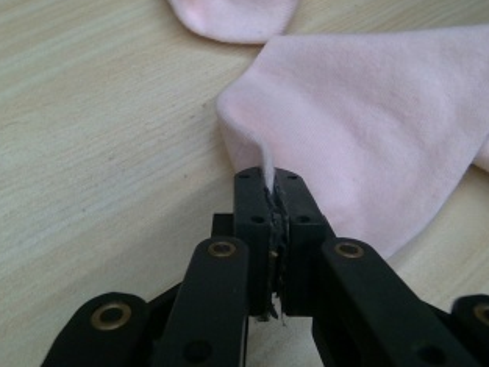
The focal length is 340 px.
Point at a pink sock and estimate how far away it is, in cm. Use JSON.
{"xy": [232, 17], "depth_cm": 13.3}
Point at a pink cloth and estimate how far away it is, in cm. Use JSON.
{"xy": [372, 113], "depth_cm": 10.2}
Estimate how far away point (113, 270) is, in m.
0.103
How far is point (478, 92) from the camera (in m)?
0.094
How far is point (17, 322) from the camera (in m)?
0.094
